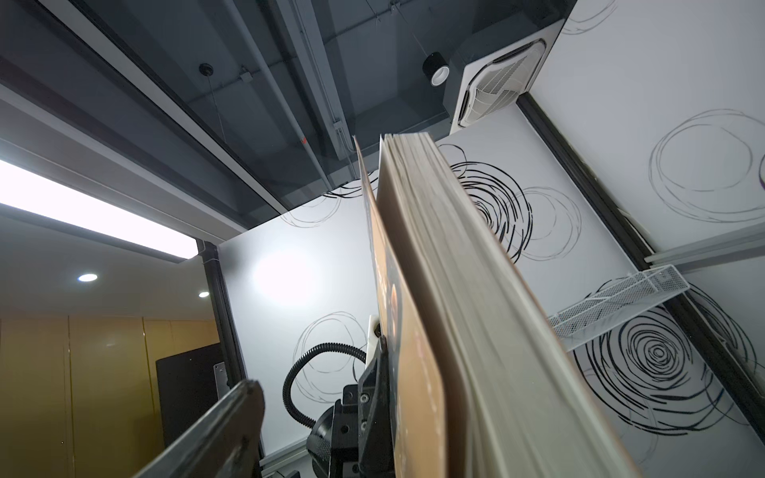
Please report the left/right offset of the book from the gripper.
right 26 mm

